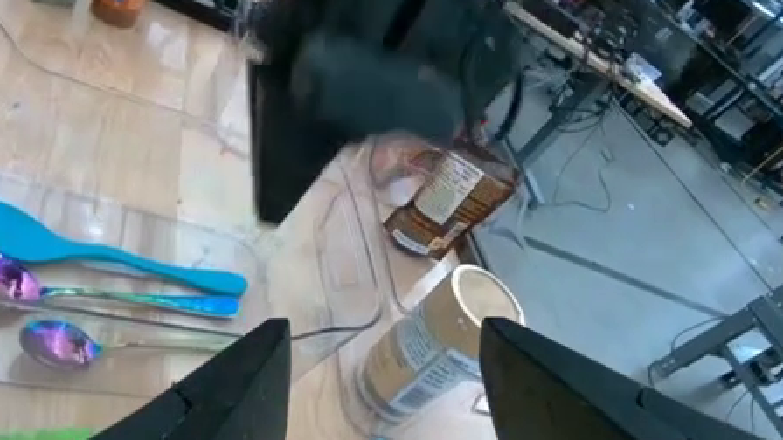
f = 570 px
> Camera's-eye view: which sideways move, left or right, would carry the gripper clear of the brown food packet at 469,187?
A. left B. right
A
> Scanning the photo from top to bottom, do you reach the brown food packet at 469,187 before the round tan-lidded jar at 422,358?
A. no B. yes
B
